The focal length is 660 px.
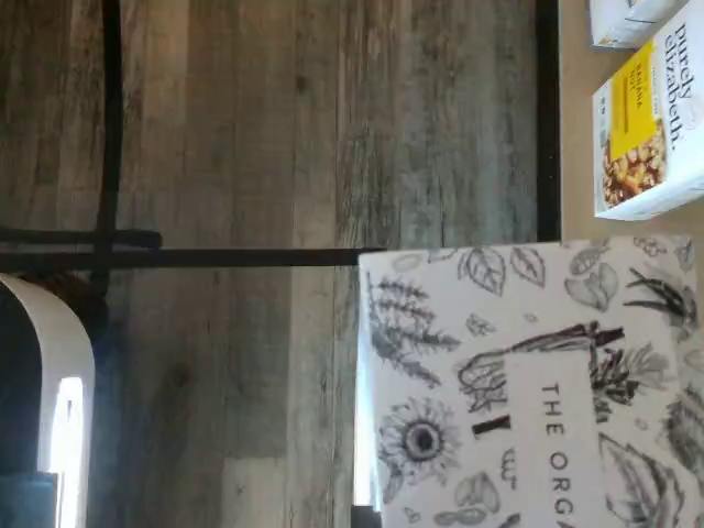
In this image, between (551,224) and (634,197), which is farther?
(551,224)

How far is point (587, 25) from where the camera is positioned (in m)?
0.702

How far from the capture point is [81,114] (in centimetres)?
71.6

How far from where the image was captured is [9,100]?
711mm

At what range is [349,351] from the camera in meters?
0.701

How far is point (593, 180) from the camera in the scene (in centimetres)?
67.3

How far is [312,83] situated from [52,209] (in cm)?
30.9

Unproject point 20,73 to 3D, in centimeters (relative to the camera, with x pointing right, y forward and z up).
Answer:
(-36.7, 71.7, 21.8)

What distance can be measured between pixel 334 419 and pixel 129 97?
411 millimetres

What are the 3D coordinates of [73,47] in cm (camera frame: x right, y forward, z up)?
(-31.4, 72.6, 24.8)

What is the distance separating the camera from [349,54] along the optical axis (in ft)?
2.467

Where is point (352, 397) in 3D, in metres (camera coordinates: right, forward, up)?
(-0.009, 0.695, -0.128)

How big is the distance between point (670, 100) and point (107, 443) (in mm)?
601

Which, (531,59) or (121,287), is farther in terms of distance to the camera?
(531,59)

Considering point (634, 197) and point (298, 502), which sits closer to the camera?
point (634, 197)

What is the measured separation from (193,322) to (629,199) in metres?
0.442

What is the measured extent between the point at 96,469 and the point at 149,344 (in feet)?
0.427

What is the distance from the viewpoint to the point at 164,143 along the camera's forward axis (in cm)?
71.9

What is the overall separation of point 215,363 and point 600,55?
0.513 m

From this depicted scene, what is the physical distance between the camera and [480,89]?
0.758m

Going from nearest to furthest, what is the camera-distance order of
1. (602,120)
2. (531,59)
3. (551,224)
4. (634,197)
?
(634,197) → (602,120) → (551,224) → (531,59)

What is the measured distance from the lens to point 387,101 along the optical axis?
0.747m

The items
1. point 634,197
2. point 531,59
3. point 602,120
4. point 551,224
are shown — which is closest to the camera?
point 634,197
